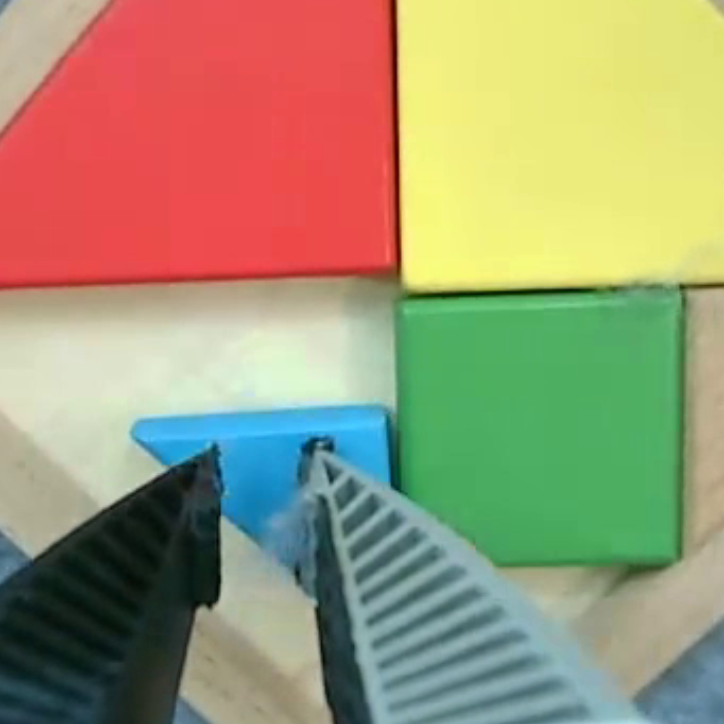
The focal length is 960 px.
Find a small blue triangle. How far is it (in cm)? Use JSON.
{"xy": [260, 444], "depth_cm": 12.5}
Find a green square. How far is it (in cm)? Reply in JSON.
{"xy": [538, 398], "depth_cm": 12.0}
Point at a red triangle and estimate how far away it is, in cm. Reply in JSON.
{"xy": [209, 139], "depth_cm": 11.9}
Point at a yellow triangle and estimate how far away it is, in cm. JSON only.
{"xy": [599, 136], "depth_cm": 11.5}
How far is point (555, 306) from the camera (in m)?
0.118
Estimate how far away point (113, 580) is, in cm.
10.1
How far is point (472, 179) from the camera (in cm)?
11.7
